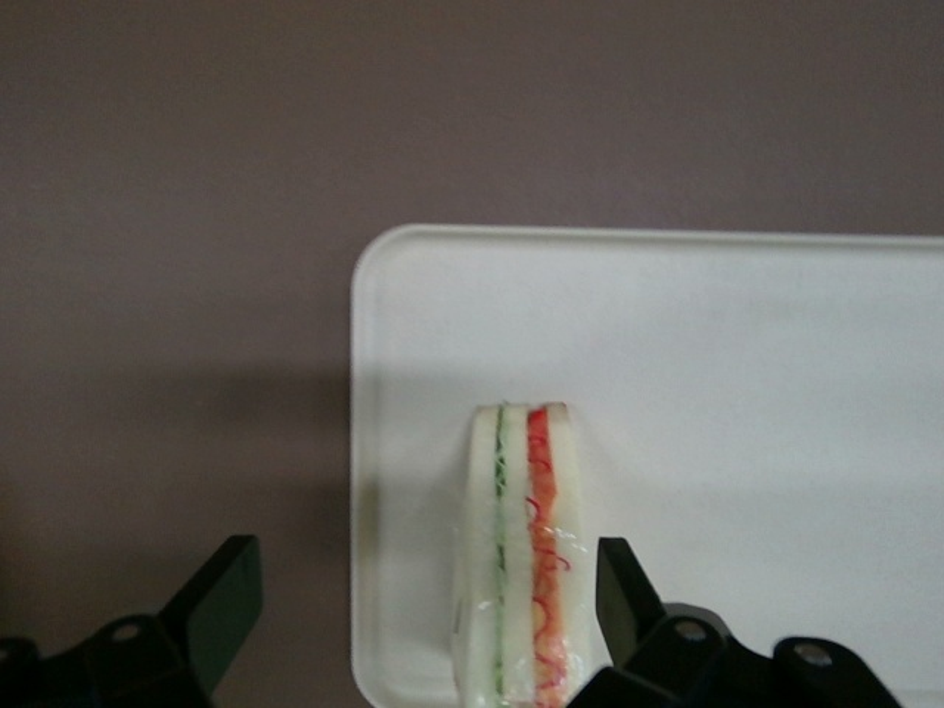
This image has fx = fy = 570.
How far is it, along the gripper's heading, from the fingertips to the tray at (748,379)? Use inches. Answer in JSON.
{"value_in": 6}

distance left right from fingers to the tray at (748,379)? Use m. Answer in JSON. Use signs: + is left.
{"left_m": -0.16}

